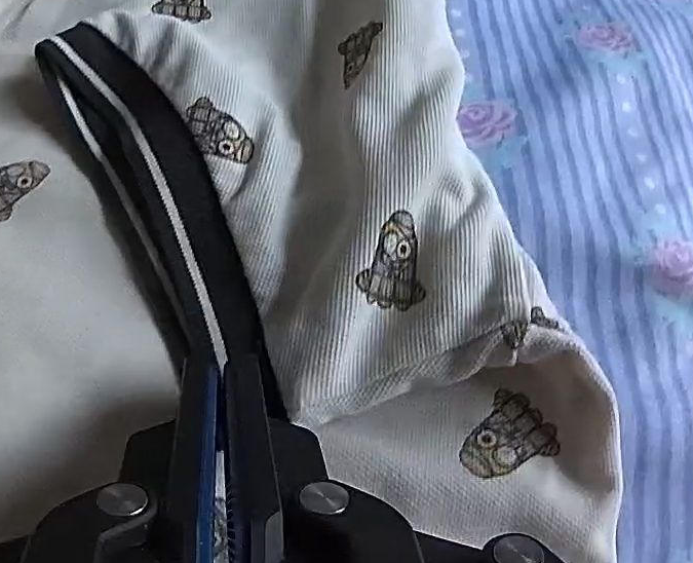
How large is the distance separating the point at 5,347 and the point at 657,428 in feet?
0.482

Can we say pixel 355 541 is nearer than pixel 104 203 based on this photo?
Yes

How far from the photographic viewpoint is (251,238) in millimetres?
138

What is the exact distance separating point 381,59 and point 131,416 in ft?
0.330

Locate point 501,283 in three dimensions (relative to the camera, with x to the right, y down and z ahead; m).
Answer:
(0.032, 0.001, 0.128)

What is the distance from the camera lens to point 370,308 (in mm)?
128

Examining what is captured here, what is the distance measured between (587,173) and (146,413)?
0.125 m

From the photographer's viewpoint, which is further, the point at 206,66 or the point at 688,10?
the point at 688,10

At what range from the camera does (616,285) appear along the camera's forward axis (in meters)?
0.145

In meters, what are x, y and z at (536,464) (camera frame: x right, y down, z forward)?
(0.039, 0.037, 0.121)

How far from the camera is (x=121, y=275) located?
0.452 ft

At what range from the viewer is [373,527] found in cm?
7.7

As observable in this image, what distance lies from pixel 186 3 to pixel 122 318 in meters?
0.095

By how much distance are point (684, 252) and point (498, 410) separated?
7.2 centimetres

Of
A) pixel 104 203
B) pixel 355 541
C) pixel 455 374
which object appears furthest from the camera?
pixel 104 203

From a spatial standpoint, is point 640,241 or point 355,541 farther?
point 640,241

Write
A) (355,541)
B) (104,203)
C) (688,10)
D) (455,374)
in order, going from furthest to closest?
(688,10) > (104,203) > (455,374) > (355,541)

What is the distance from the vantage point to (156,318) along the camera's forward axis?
0.436 ft

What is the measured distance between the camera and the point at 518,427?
12.3 centimetres

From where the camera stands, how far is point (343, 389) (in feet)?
0.402

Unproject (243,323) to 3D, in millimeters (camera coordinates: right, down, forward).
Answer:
(-21, 9, 131)

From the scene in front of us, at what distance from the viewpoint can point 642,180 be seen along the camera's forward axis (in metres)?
0.161

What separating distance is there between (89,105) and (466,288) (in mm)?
106
